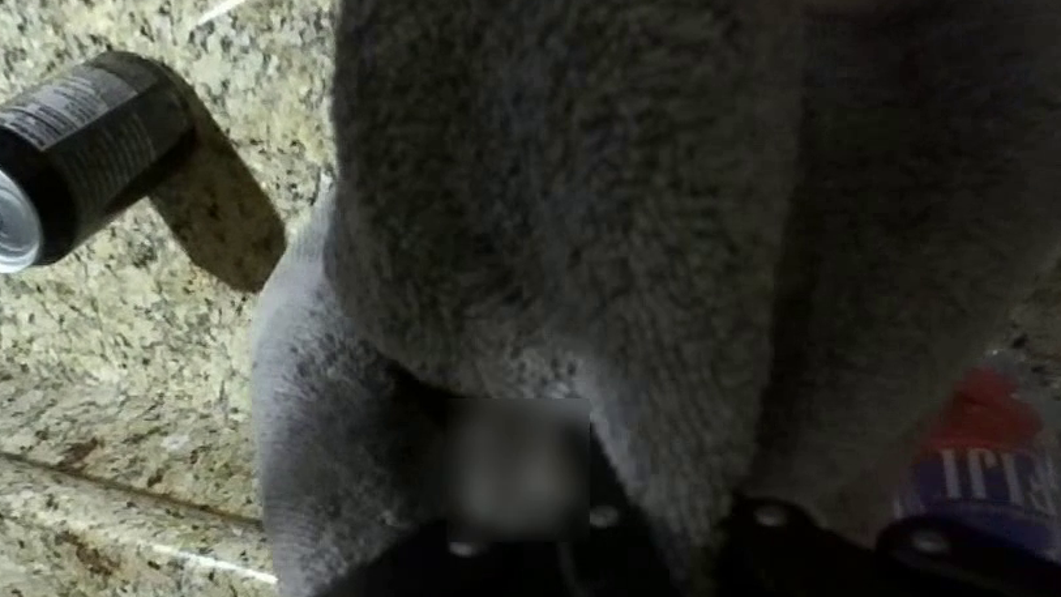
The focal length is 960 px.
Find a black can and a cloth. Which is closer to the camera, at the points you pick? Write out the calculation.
Black can: at (63, 156), depth ≈ 39.4 cm
Cloth: at (560, 156), depth ≈ 14.7 cm
Compare the depths: 14.7 < 39.4
Answer: cloth
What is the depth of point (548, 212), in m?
0.151
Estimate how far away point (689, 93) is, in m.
0.134
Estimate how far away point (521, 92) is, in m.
0.149
